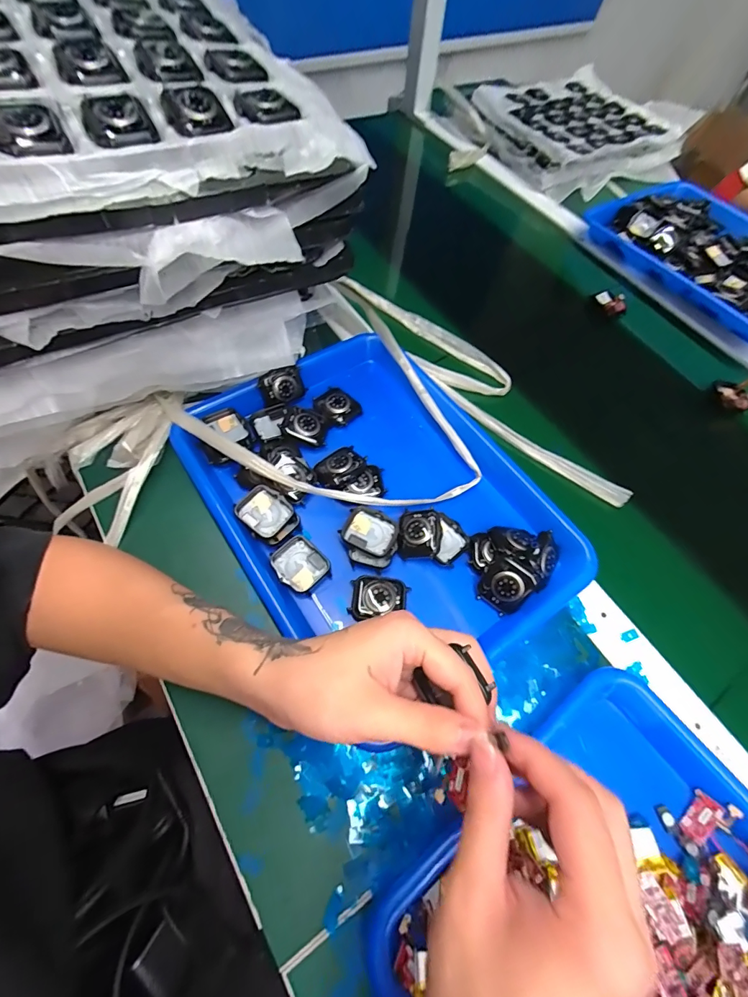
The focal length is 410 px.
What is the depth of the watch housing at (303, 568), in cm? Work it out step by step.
Edge pixels: (280, 546), (318, 584)
Actual span ≈ 4.5 cm
Span in pixels = √((318 − 280)² + (584 − 546)²) = 54 px
Depth = focal length × actual span ÷ span in pixels = 410 × 4.5 ÷ 54 = 34.2 cm
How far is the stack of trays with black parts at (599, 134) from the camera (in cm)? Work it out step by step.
Edge pixels: (490, 151), (700, 113)
Actual span ≈ 39.5 cm
Span in pixels = √((700 − 490)² + (151 − 113)²) = 213 px
Depth = focal length × actual span ÷ span in pixels = 410 × 39.5 ÷ 213 = 76.0 cm
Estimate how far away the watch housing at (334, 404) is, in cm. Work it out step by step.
Edge pixels: (326, 390), (350, 422)
Actual span ≈ 4.2 cm
Span in pixels = √((350 − 326)² + (422 − 390)²) = 40 px
Depth = focal length × actual span ÷ span in pixels = 410 × 4.2 ÷ 40 = 43.0 cm
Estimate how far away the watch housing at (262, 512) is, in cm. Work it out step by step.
Edge pixels: (249, 492), (288, 532)
Actual span ≈ 4.8 cm
Span in pixels = √((288 − 249)² + (532 − 492)²) = 56 px
Depth = focal length × actual span ÷ span in pixels = 410 × 4.8 ÷ 56 = 35.1 cm
